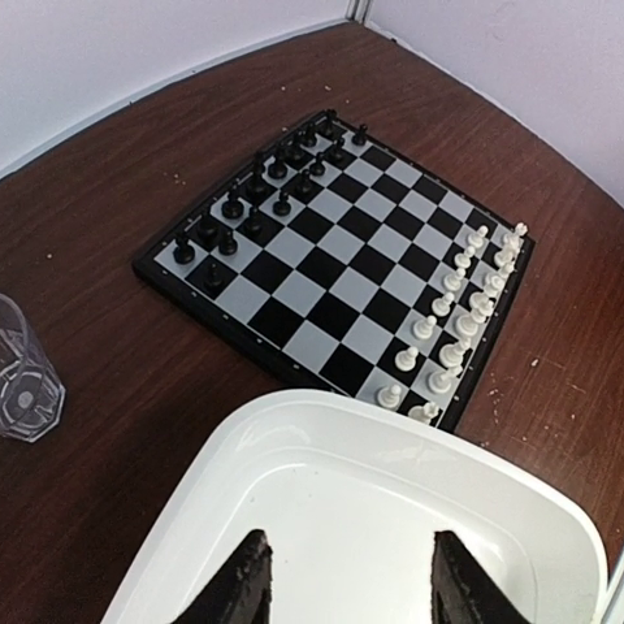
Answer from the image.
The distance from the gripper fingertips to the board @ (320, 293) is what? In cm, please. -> Approximately 26 centimeters.
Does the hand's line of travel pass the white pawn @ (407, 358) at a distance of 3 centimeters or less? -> No.
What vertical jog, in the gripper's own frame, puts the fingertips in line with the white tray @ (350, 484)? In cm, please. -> 13 centimeters down.
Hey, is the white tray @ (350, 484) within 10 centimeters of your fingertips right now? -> No.
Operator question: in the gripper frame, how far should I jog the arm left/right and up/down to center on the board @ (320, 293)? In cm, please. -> 3 centimeters left and 3 centimeters down.
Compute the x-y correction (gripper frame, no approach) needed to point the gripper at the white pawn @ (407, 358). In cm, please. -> 4 centimeters right and 7 centimeters down.
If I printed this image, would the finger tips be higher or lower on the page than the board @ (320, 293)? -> Lower.
